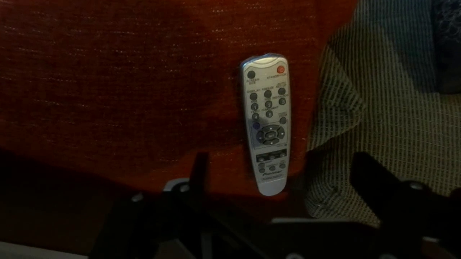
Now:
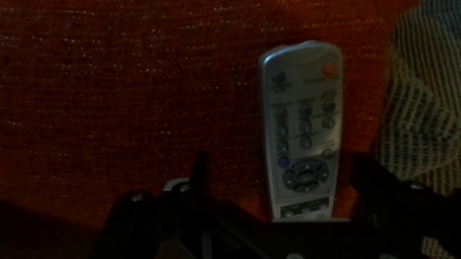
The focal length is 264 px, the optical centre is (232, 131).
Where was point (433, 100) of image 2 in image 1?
[346, 87]
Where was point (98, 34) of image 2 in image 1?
[138, 47]
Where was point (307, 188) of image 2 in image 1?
[271, 142]
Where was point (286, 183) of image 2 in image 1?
[258, 139]
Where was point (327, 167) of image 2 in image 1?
[283, 128]
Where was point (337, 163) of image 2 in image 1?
[290, 126]
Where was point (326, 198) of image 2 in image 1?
[284, 149]
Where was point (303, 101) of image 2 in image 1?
[266, 88]
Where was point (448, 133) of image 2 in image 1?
[353, 107]
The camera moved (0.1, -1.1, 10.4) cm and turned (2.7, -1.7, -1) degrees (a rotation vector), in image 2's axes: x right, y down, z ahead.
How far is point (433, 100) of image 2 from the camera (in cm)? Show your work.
Same point in image 1: (346, 87)
Lens distortion: small
With the camera's turn undone = (346, 87) rotated by (-2.7, 1.7, 1) degrees = (355, 101)
Parallax in x = 355 - 433 = -78 px
Pixels from centre = 355 - 232 = 123 px
Depth = (focal length · move right - pixels from centre · move ahead) / parallax = (264 · 0.1 - 123 · 10.4) / (-78) = (26.4 - 1279.2) / (-78) = -1252.8 / (-78) = 16.1 cm
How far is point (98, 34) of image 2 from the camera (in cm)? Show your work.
Same point in image 1: (138, 47)
Lens distortion: small
With the camera's turn undone = (138, 47) rotated by (-2.7, 1.7, 1) degrees = (149, 60)
Parallax in x = 149 - 98 = 51 px
Pixels from centre = 149 - 232 = -83 px
Depth = (focal length · move right - pixels from centre · move ahead) / parallax = (264 · 0.1 - (-83) · 10.4) / 51 = (26.4 - (-863.2)) / 51 = 889.6 / 51 = 17.4 cm
